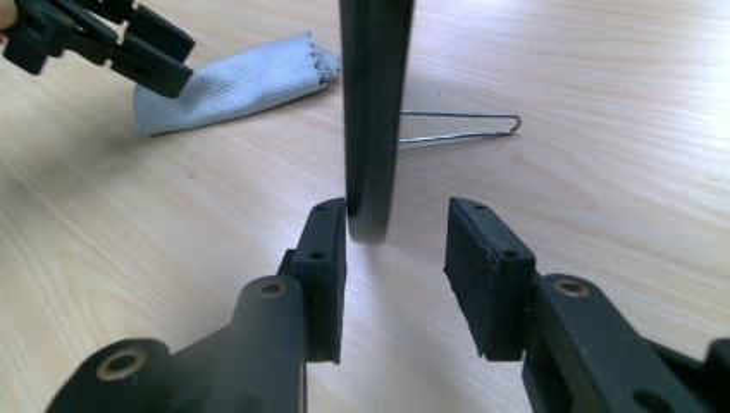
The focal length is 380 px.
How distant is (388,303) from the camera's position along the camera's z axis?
0.160 meters

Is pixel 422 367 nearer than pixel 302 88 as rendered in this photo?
Yes

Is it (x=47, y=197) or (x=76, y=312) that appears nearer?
(x=76, y=312)

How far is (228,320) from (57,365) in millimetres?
82

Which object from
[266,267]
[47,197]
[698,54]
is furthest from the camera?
[47,197]

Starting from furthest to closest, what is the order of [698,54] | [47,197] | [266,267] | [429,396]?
[47,197] → [698,54] → [266,267] → [429,396]

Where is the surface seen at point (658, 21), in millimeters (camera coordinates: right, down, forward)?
(190, -120, 240)

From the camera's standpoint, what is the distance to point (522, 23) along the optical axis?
26.5 cm

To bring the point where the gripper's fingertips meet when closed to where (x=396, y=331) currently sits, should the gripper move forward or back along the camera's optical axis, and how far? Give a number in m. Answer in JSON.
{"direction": "forward", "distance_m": 0.040}

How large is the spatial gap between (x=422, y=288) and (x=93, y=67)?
1.200ft

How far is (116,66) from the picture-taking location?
21.3 centimetres

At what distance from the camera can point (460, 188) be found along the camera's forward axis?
19.0 centimetres

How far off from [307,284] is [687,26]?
0.294 meters

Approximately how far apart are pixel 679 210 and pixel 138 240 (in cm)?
26.8

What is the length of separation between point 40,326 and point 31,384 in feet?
0.098

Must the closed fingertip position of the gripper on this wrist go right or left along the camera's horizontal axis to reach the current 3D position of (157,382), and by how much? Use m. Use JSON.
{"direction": "left", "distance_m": 0.038}

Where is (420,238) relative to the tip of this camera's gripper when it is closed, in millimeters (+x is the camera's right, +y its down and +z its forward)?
(18, 9, 64)

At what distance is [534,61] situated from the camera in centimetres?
23.9

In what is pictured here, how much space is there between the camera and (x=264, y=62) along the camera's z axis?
25.4 cm

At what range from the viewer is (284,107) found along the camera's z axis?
255mm

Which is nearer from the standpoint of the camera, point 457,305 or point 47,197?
point 457,305

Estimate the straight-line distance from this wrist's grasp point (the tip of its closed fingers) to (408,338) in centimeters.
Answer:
6.1

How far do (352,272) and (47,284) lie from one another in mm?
167

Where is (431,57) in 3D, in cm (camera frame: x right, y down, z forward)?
(4.6, -10.3, 25.9)

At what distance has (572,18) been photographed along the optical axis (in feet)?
0.847

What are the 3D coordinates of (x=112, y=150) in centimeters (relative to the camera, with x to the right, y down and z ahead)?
(-17.7, -3.9, 26.1)

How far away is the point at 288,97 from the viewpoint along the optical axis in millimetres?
249
